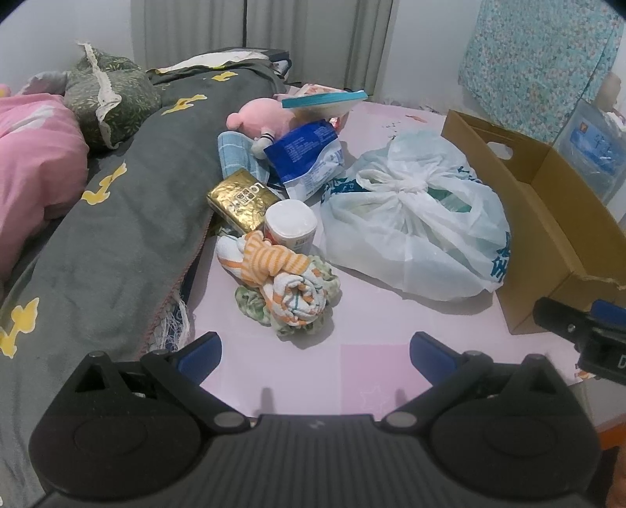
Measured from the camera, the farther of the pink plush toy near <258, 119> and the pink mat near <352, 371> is the pink plush toy.
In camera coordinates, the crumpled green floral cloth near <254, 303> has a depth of 10.2 inches.
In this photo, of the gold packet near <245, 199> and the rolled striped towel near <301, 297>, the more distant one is the gold packet.
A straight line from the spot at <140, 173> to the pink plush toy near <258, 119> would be 7.0 inches long.
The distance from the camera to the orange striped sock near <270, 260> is 8.9 inches.
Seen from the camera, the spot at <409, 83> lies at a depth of 73.2 inches.
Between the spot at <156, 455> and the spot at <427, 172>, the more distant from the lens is the spot at <427, 172>.
